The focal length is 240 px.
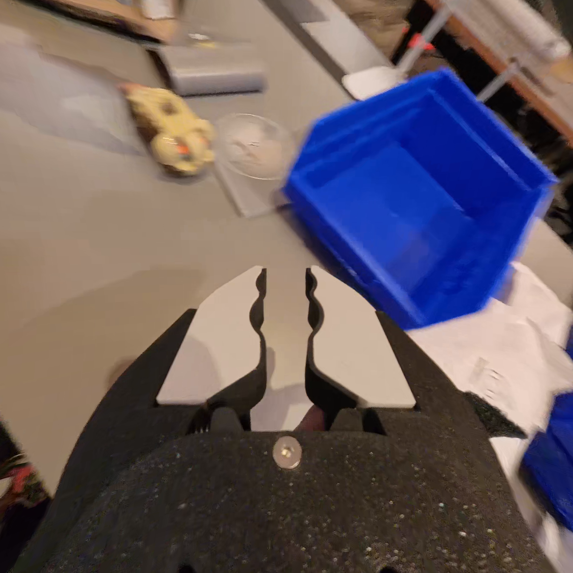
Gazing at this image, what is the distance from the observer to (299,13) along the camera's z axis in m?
0.463

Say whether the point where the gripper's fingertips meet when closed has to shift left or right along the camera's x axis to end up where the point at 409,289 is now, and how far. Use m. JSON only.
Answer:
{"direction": "right", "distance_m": 0.157}

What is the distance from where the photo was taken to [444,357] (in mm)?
247

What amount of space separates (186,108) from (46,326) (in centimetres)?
22.9

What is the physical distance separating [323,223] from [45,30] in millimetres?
397

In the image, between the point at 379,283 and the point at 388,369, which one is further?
the point at 379,283

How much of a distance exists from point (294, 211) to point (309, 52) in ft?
1.145

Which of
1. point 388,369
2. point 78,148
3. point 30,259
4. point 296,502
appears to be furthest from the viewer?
point 78,148

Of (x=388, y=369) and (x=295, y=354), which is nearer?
(x=388, y=369)

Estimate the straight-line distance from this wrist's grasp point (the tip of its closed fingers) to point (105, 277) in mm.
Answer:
176

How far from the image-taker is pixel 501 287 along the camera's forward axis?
0.332m

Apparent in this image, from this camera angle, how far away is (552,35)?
0.305m

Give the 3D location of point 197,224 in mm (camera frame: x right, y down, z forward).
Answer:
(-96, -66, 257)

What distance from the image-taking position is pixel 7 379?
6.82 inches

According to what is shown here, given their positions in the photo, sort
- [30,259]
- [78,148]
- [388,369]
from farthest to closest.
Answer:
1. [78,148]
2. [30,259]
3. [388,369]

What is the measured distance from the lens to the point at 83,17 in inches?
11.63

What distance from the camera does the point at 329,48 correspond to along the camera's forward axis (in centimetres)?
45.4

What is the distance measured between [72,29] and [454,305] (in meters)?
0.538

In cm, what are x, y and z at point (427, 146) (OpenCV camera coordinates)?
(22.5, -22.4, 38.4)

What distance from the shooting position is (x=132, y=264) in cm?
22.5

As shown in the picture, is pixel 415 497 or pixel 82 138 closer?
pixel 415 497

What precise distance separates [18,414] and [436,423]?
257mm

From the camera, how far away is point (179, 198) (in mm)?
261

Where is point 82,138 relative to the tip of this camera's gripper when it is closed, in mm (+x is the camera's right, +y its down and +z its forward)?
(-213, -146, 107)

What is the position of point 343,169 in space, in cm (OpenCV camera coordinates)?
(7.9, -16.2, 33.3)

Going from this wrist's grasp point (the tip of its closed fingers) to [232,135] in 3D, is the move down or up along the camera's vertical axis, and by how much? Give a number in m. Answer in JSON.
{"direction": "up", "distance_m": 0.184}

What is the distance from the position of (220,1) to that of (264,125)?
0.274 metres
